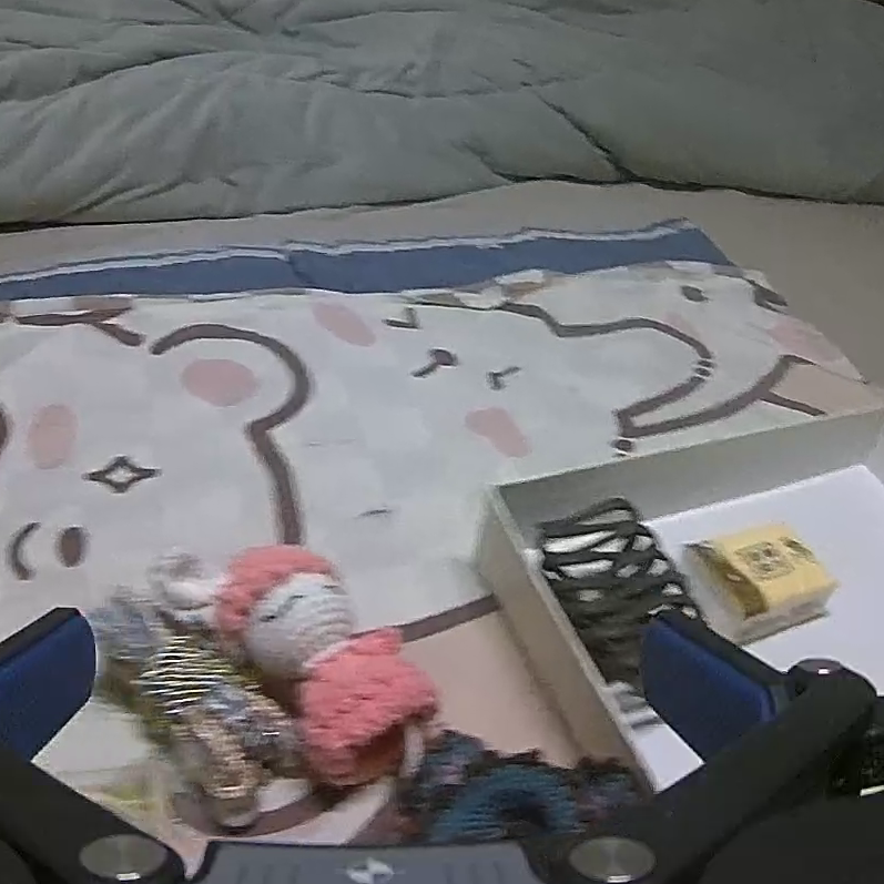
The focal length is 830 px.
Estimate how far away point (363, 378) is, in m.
0.516
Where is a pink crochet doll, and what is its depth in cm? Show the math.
Location: (280, 602)
Edge pixels: (254, 549), (398, 767)
Span in pixels = sqrt((398 - 254)^2 + (767 - 549)^2) = 261 px
Physical span: about 10.4 cm
Depth = focal length * physical span / span in pixels = 830 * 10.4 / 261 = 33.1 cm
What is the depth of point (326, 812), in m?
0.295
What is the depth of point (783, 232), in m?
0.838
